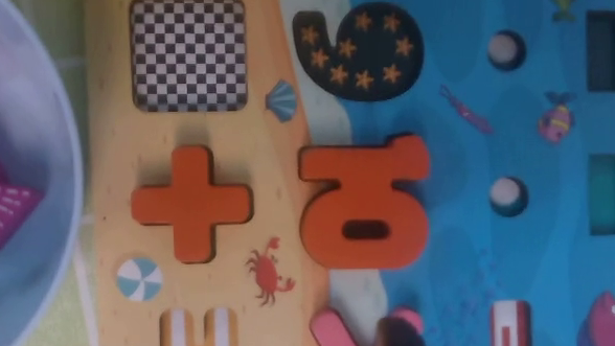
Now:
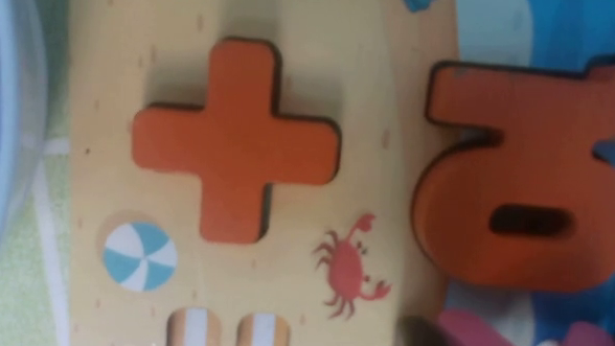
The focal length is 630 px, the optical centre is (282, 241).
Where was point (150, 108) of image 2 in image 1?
[140, 188]
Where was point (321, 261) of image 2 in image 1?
[250, 270]
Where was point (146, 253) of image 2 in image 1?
[143, 276]
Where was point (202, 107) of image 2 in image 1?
[170, 185]
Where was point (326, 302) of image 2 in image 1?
[257, 296]
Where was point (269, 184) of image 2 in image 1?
[213, 225]
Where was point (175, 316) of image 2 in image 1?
[164, 315]
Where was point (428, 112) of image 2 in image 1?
[300, 175]
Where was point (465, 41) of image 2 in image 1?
[314, 134]
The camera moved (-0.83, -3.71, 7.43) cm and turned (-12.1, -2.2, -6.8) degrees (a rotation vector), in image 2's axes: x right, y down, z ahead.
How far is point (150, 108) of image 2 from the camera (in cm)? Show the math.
In image 1: (140, 188)
Lens distortion: small
Without the rotation = (140, 188) rotated by (12.1, 2.2, 6.8) degrees = (175, 35)
Disparity in y = 35 - 108 = -73 px
Pixels from centre = 35 - 241 = -206 px
Depth = (focal length * move down - pixels from centre * move ahead) / disparity = (630 * (-3.71) - (-206) * 7.43) / (-73) = (-2337.3 - (-1530.58)) / (-73) = -806.72 / (-73) = 11.1 cm
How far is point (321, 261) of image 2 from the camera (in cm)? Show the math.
In image 1: (250, 270)
Lens distortion: small
Without the rotation = (250, 270) rotated by (12.1, 2.2, 6.8) degrees = (279, 134)
Disparity in y = 134 - 261 = -127 px
Pixels from centre = 134 - 241 = -107 px
Depth = (focal length * move down - pixels from centre * move ahead) / disparity = (630 * (-3.71) - (-107) * 7.43) / (-127) = (-2337.3 - (-795.01)) / (-127) = -1542.29 / (-127) = 12.1 cm
